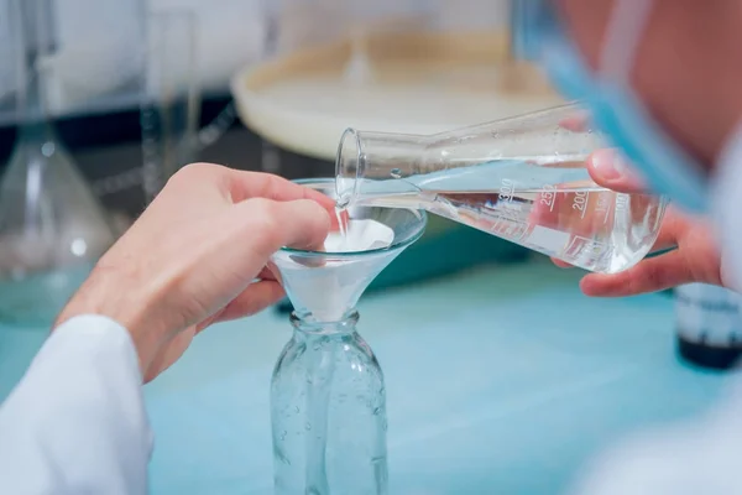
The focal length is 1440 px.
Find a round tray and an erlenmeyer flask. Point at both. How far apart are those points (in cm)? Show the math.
Round tray: at (392, 92), depth ≈ 113.9 cm
Erlenmeyer flask: at (507, 186), depth ≈ 69.6 cm
Difference across the image ≈ 10.5 cm
Depth difference = 113.9 - 69.6 = 44.3 cm
Straight-line distance = √(difference across the image² + depth difference²) = √(10.5² + 44.3²) = 45.5 cm
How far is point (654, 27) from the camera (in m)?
0.508
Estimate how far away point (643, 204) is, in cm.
71.8
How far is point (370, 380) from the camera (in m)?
0.704
